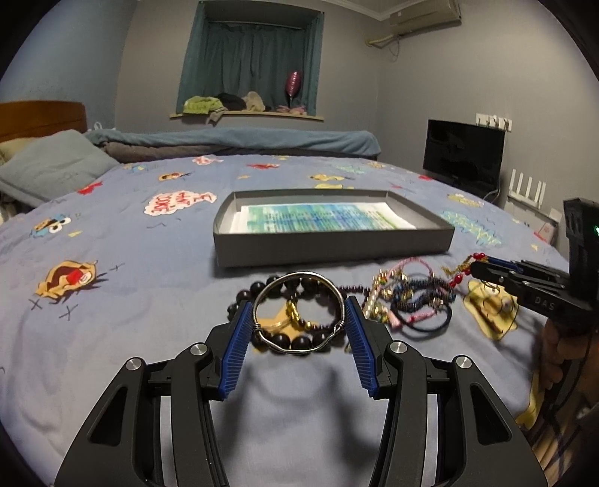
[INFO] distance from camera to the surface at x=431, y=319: 0.17 meters
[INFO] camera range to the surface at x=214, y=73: 2.08 meters
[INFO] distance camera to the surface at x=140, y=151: 0.92 meters
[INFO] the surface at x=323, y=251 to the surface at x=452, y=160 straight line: 1.68 meters
